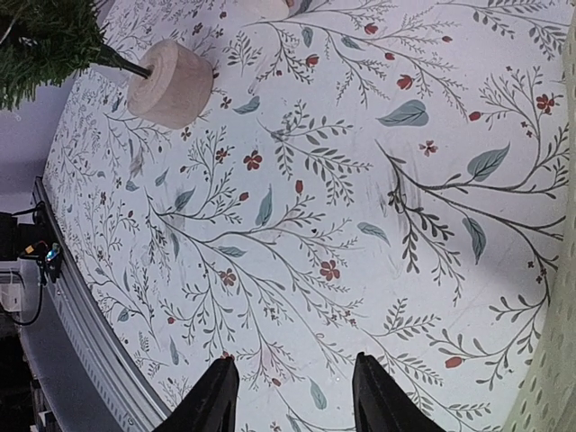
Question: how far between point <408, 157> and point <342, 202>
(A) 0.031 metres
(B) 0.090 metres
(C) 0.052 metres
Answer: (C)

Question: I'm wondering how far point <181, 281> is from point <183, 187>.
(A) 0.144 metres
(B) 0.235 metres
(C) 0.382 metres
(D) 0.088 metres
Answer: (D)

Question: Tell me how far into the scene point <327, 376> sits, measured from the camera.
(A) 0.358 metres
(B) 0.105 metres
(C) 0.194 metres
Answer: (C)

Question: How much further from the lens than point <303, 400> is point <183, 187>?
(A) 0.078 metres
(B) 0.367 metres
(C) 0.131 metres
(D) 0.219 metres
Answer: (A)

Question: Range to point <181, 281>?
(A) 0.146 metres
(B) 0.270 metres
Answer: (B)

Question: For this photo, is point <475, 148> or point <342, 202> closer to the camera?
(A) point <342, 202>
(B) point <475, 148>
Answer: (B)

Question: Report the depth value at point <408, 157>.
(A) 0.128 metres
(B) 0.182 metres
Answer: (B)

